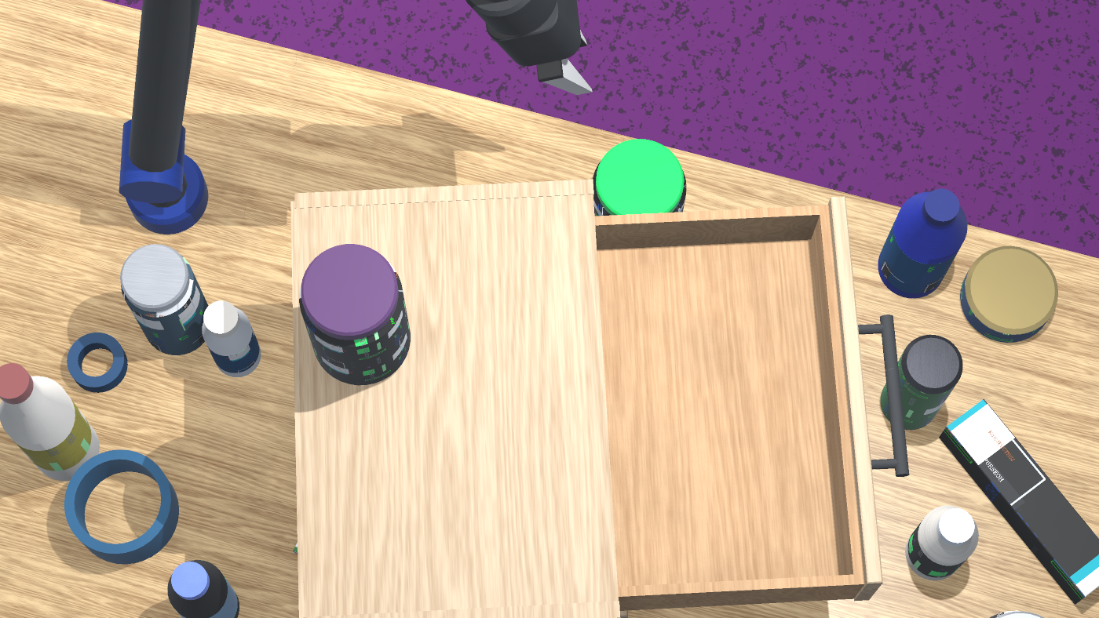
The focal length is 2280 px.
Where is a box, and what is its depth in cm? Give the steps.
Position in the image: (1026, 499)
Endpoints: (1006, 519), (1052, 482)
Size in pixels = √((1052 - 1006)² + (519 - 482)²) = 59 px
Actual size ≈ 5.2 cm
Depth = focal length · actual size / size in pixels = 2280 · 5.2 / 59 = 200.9 cm
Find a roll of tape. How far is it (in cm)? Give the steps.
Position in the image: (105, 470)
Endpoints: (81, 465), (163, 547)
Size in pixels = √((163 - 81)² + (547 - 465)²) = 116 px
Actual size ≈ 10.2 cm
Depth = focal length · actual size / size in pixels = 2280 · 10.2 / 116 = 200.5 cm
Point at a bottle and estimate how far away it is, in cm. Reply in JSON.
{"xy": [202, 591], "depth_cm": 189.1}
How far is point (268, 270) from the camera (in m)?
2.12
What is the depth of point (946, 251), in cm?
200.0
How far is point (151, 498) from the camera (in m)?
2.06
